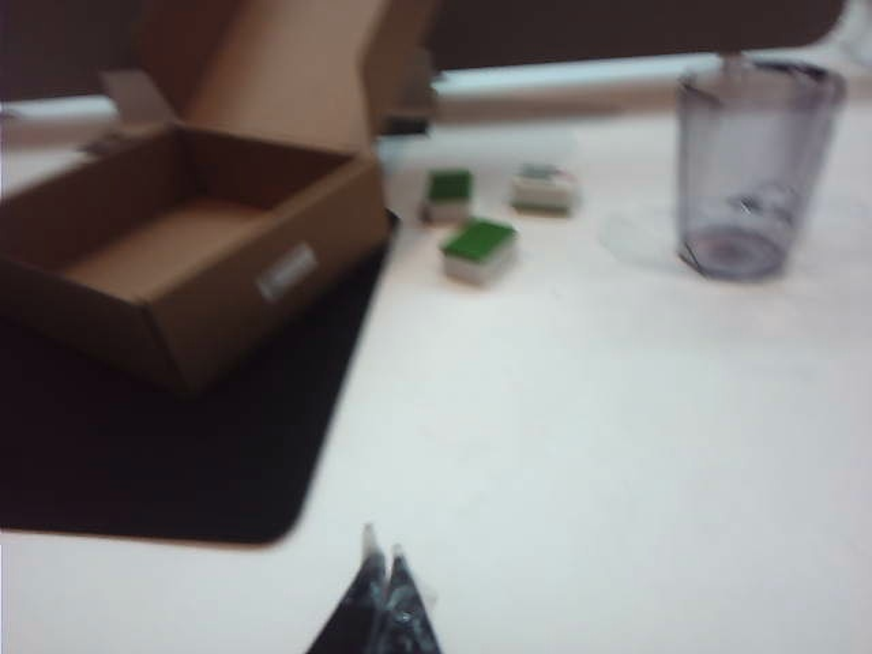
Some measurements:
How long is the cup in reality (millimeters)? Approximately 124 millimetres.
